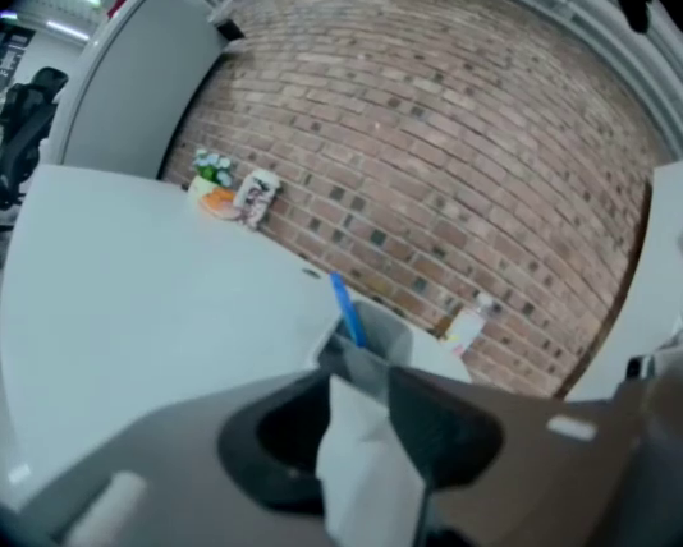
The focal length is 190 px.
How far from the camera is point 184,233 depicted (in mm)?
351

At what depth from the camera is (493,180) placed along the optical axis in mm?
434

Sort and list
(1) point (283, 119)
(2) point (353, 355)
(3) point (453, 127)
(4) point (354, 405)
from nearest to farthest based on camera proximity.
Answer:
(4) point (354, 405)
(2) point (353, 355)
(3) point (453, 127)
(1) point (283, 119)

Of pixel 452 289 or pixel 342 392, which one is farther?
pixel 452 289

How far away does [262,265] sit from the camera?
0.414 metres

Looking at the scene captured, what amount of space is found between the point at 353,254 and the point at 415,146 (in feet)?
1.237

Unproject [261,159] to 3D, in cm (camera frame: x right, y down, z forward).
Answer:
(-29.5, -41.5, 62.1)

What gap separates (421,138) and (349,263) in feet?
1.442

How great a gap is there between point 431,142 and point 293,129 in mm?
460

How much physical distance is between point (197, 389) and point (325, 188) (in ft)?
1.888

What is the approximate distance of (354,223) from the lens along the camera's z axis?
0.561 m

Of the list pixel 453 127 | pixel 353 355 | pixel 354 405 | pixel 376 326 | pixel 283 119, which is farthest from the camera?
pixel 283 119

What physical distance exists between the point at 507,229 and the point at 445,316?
1.052 feet

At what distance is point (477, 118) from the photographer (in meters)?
0.412

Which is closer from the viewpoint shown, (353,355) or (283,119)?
(353,355)

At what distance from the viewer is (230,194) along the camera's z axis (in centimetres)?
56.1

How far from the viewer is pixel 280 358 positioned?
210 mm

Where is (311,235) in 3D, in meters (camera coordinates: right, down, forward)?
(-0.096, -0.119, 0.602)

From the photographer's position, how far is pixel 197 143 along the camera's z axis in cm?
70.7

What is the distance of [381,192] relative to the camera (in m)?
0.528

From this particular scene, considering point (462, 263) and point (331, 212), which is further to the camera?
point (331, 212)

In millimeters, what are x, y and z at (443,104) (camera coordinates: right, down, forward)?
(305, -531, 435)

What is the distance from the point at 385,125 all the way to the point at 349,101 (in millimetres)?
160
